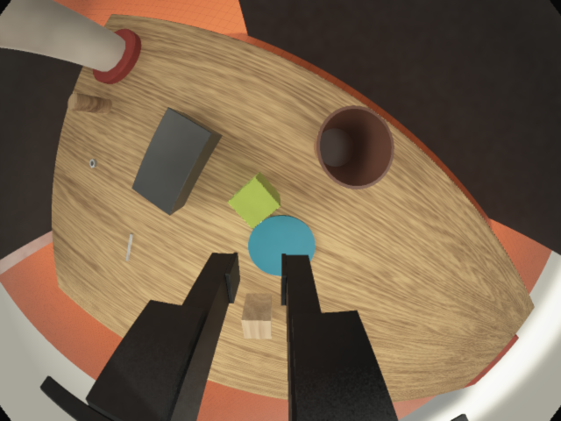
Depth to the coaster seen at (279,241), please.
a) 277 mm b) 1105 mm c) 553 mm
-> a
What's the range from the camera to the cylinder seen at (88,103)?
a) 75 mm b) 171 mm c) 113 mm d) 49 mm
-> b
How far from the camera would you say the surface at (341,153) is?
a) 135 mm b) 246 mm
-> b
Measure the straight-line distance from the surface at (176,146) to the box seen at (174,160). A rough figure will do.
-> 16 mm.
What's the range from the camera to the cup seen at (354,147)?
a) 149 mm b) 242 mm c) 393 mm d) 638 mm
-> b
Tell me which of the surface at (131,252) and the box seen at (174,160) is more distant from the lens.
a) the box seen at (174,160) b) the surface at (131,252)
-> b
